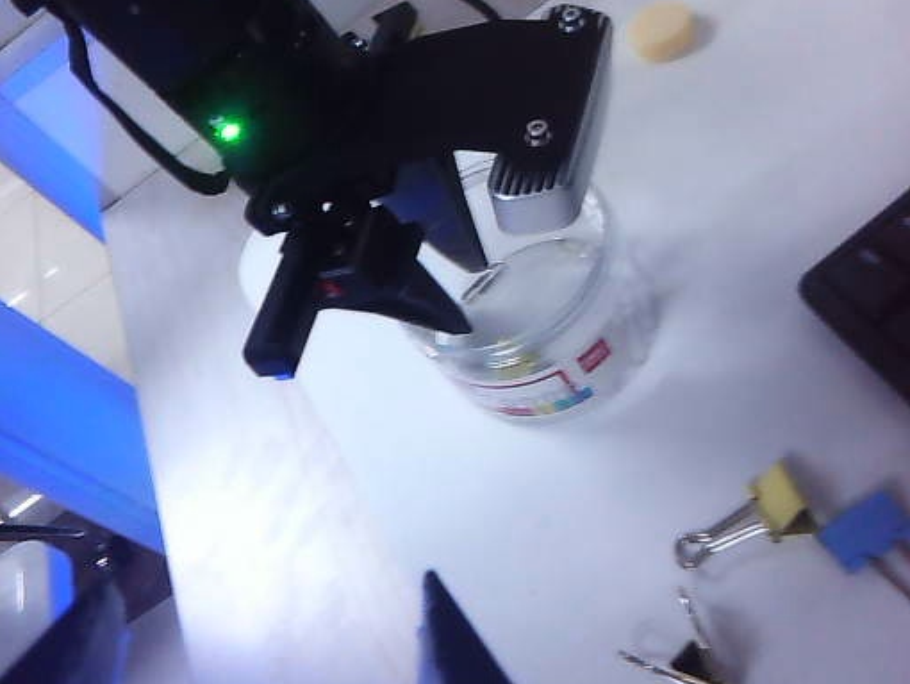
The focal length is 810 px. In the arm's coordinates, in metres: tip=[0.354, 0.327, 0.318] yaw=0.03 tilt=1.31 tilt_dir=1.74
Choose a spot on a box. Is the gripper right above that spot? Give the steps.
Box: pixel (555, 327)
Spot straight below the gripper: below the image
Offset right in the image ~ 0.006 m
Offset up in the image ~ 0.151 m
Image right, in the arm's axes = (cos(yaw), sin(yaw)) = (cos(0.03), sin(0.03)) = (1.000, 0.030)
Image up, in the arm's axes = (-sin(yaw), cos(yaw)) = (-0.030, 1.000)
Move = offset right * image right + offset up * image up = 0.006 * (1.000, 0.030) + 0.151 * (-0.030, 1.000) = (0.001, 0.151) m
Goal = tip + move = (0.354, 0.327) + (0.001, 0.151) = (0.355, 0.478) m
Length of the move = sqrt(0.001**2 + 0.151**2) = 0.151 m
Lined up (within 0.02 m)? 0.151 >= 0.02, so no
